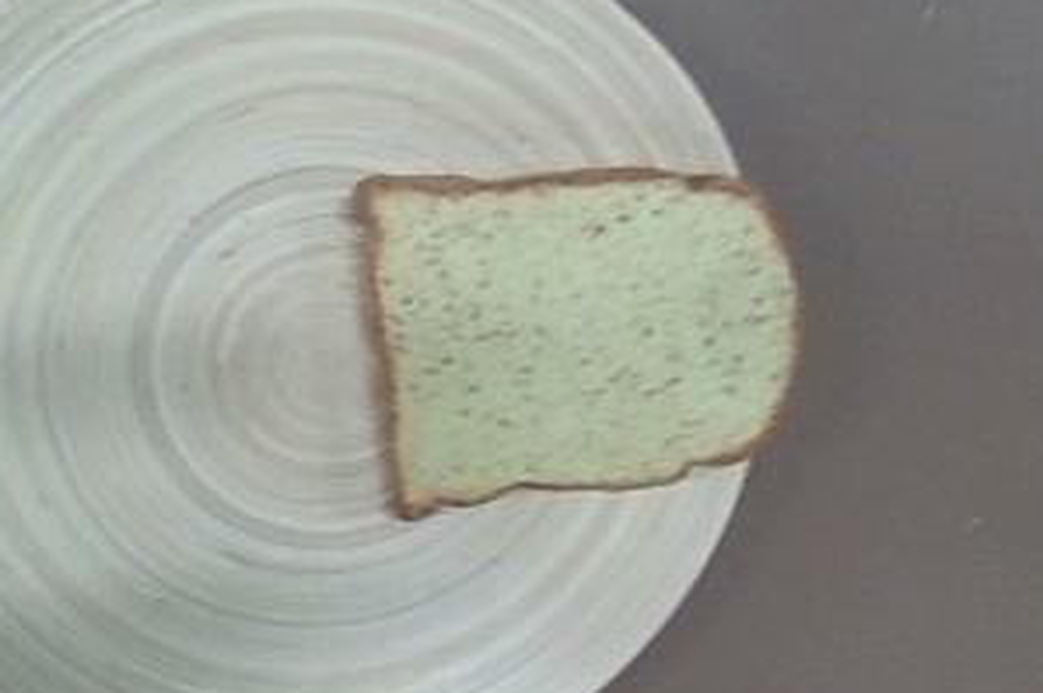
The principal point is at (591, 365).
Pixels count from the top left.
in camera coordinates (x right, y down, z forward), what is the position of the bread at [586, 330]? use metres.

[-0.002, -0.011, 0.454]

